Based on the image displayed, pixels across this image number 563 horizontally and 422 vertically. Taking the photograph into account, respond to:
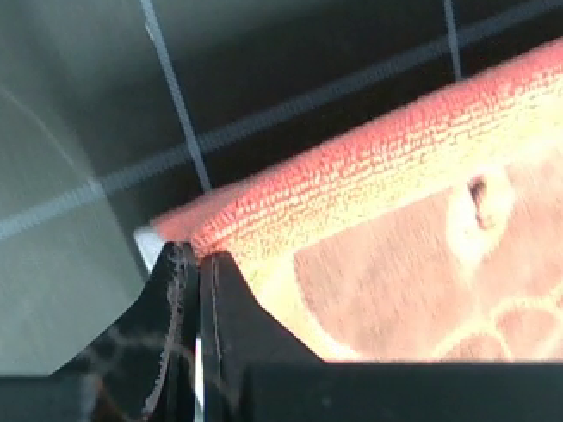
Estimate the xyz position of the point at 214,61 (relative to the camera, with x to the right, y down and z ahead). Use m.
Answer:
(-0.022, -0.048, 0.216)

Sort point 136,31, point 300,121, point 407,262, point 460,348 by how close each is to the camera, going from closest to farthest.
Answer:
1. point 136,31
2. point 300,121
3. point 407,262
4. point 460,348

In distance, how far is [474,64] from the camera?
25.9 centimetres

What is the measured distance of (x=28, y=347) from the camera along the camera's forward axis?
225 millimetres

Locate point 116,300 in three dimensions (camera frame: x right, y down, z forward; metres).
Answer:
(-0.058, 0.031, 0.233)

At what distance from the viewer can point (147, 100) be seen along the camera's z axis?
0.692ft

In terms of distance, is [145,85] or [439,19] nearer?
[145,85]

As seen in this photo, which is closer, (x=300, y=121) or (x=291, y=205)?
(x=291, y=205)

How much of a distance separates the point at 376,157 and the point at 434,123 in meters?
0.02

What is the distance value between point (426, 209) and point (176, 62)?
0.367 feet

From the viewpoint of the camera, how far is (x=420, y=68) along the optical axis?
0.819ft

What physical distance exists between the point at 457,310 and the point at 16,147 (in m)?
0.19

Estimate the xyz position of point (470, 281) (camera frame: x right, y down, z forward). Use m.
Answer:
(0.077, 0.028, 0.287)

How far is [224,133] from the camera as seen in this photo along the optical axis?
0.23m

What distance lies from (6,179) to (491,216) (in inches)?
7.31

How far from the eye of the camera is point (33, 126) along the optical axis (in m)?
0.20

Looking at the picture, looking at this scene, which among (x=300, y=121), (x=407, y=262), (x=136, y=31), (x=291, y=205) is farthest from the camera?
(x=407, y=262)

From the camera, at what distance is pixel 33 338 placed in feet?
0.74

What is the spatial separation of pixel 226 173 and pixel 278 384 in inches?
7.87

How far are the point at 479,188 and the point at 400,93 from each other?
5.2 centimetres

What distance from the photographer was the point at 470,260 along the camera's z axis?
0.929ft

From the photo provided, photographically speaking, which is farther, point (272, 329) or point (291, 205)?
point (291, 205)

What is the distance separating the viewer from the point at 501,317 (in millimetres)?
301
